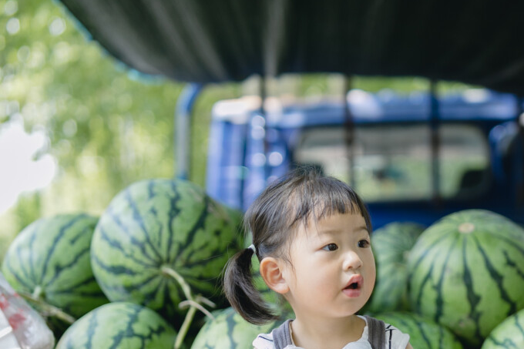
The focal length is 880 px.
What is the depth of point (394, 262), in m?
3.791
